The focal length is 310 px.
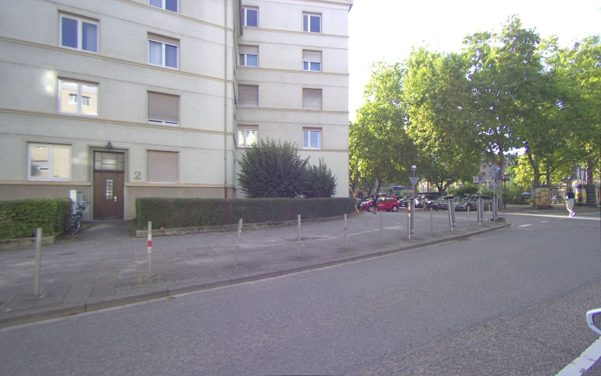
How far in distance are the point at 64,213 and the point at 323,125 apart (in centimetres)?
1817

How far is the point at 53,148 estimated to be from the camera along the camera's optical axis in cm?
1440

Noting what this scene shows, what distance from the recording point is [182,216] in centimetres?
1053

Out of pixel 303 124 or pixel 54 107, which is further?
pixel 303 124

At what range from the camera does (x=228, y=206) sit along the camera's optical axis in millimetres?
11628

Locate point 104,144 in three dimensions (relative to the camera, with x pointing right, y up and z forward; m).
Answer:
(-9.79, 2.16, 15.19)

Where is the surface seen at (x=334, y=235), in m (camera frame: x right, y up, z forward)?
(1.02, -1.40, 9.88)

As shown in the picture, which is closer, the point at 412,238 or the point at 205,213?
the point at 412,238

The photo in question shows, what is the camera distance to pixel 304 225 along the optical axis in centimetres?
1239

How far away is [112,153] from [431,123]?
2461 cm

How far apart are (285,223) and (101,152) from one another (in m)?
10.1

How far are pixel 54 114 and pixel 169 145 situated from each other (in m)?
4.97

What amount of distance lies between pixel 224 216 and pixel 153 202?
2.53 metres

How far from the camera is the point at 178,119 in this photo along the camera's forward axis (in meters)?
16.9

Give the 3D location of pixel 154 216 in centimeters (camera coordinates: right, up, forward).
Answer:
(-475, -82, 990)

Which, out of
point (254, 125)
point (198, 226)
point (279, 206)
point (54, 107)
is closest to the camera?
point (198, 226)

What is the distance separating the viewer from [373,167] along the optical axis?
6229cm

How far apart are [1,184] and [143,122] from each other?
625cm

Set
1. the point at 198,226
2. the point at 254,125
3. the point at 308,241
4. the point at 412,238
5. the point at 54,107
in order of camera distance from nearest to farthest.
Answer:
the point at 308,241 → the point at 412,238 → the point at 198,226 → the point at 54,107 → the point at 254,125

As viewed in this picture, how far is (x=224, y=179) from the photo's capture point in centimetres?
1814

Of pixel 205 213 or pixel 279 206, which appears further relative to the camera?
pixel 279 206

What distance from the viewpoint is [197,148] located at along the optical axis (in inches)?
687

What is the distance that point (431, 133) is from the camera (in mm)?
27913
